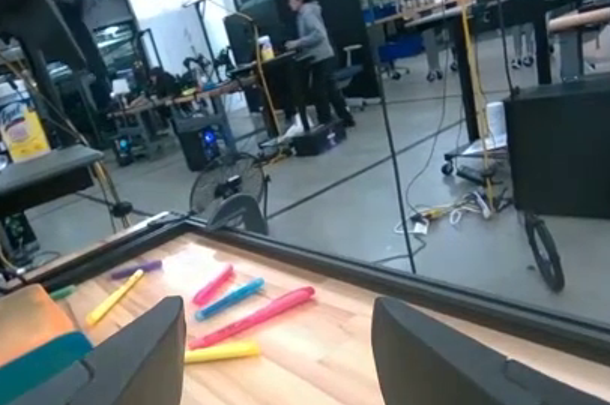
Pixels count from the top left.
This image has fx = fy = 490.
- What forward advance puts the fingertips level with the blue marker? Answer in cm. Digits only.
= 40
